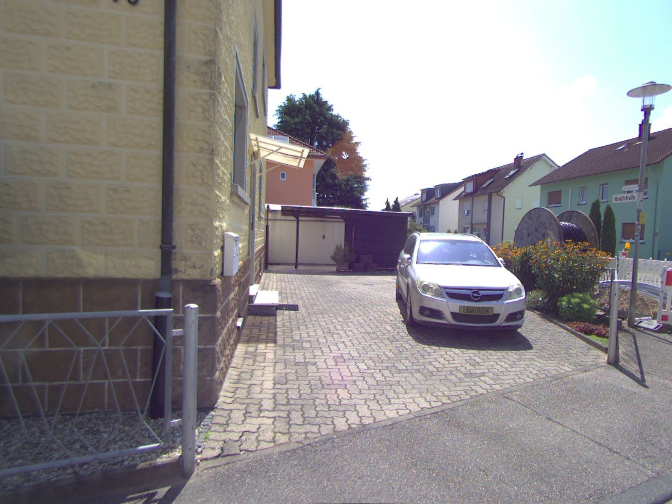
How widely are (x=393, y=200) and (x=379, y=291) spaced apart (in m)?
63.0

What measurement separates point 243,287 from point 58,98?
13.3ft

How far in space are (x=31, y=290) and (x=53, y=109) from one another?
1.24 metres

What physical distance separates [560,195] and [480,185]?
15.0 meters

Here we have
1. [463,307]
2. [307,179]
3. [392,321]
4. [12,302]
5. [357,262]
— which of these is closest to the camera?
[12,302]

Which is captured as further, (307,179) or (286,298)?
(307,179)

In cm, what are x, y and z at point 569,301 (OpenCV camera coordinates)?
(414, 85, 710)

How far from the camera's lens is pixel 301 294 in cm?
911

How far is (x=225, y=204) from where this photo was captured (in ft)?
14.4

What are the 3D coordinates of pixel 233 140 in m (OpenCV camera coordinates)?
(-1.45, -1.54, 6.03)

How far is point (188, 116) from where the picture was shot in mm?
3201

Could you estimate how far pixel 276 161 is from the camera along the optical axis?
8.48 m

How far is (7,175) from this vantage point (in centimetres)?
306

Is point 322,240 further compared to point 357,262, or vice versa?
point 322,240

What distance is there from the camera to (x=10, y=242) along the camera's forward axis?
3076 millimetres

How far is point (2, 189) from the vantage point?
304cm

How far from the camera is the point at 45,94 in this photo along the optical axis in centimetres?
305

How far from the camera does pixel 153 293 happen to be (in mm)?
2985

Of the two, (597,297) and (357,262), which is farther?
(357,262)

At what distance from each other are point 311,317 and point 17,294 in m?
4.20

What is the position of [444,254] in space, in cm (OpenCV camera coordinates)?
(241, 6, 900)

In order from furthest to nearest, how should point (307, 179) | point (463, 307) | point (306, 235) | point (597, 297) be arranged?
point (307, 179), point (306, 235), point (597, 297), point (463, 307)

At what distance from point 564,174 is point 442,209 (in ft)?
91.1
